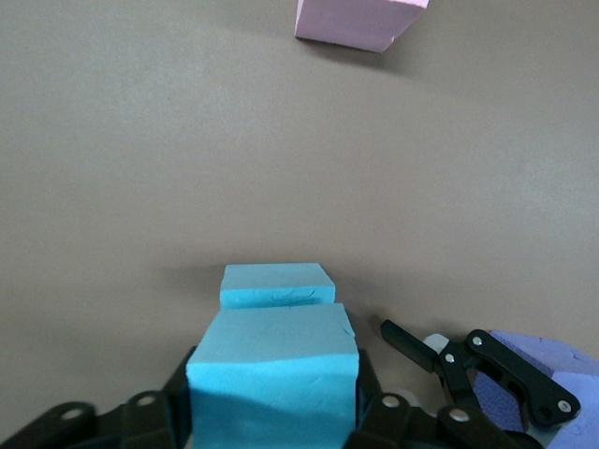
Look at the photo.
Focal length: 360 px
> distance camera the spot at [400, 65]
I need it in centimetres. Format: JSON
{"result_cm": 24.2}
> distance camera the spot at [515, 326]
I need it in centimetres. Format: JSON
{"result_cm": 28.0}
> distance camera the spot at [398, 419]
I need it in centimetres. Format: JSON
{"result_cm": 10.3}
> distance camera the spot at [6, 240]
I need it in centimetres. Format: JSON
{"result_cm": 22.5}
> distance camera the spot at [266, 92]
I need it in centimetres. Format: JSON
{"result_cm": 23.3}
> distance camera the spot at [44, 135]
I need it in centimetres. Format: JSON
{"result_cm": 22.0}
